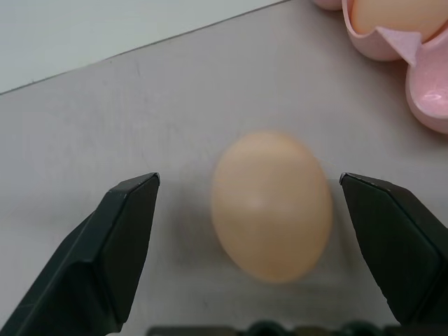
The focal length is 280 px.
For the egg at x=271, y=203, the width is 1.6 in.
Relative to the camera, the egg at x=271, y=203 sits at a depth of 3.2 in.
